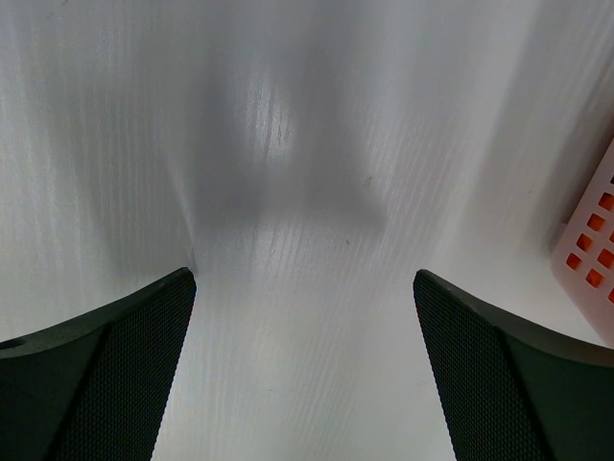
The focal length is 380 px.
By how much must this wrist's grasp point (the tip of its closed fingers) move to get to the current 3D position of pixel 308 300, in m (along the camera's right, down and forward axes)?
(0.003, 0.015, 0.026)

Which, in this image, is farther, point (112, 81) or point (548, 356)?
point (112, 81)

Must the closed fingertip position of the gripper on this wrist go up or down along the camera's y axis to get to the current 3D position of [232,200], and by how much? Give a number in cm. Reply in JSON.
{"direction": "up", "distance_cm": 2.9}

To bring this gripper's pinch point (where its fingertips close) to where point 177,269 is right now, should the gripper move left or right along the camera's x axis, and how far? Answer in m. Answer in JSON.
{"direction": "left", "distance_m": 0.047}

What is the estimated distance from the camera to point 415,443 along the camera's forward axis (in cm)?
26.3

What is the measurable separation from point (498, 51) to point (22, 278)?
0.196 m

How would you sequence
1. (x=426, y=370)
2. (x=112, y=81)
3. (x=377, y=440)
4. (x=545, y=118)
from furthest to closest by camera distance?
(x=377, y=440) → (x=426, y=370) → (x=545, y=118) → (x=112, y=81)

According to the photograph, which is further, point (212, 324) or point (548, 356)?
point (212, 324)

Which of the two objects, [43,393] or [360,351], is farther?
[360,351]

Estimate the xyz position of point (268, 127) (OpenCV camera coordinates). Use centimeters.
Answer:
(-1.4, -3.6, 13.3)

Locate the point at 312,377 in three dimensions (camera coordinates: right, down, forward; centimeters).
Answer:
(0.2, 8.0, 20.2)

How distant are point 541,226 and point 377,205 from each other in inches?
3.76

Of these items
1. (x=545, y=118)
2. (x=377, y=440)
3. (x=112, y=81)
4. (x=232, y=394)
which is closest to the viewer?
(x=112, y=81)

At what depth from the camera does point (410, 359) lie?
0.215 meters

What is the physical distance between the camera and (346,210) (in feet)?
0.516

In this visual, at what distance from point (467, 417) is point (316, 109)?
0.107 metres

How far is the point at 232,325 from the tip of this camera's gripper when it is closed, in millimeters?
46

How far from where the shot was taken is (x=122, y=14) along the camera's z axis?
4.21 inches

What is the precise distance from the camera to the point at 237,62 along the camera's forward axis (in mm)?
121

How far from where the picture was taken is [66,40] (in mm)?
107

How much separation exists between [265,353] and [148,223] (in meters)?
0.087

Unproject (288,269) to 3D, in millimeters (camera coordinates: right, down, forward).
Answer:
(-9, 17, 164)

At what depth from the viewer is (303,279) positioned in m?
0.169

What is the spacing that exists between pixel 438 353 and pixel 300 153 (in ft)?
0.278

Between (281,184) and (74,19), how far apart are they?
0.080 metres

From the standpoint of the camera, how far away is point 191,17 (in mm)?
112

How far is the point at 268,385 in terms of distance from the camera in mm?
196
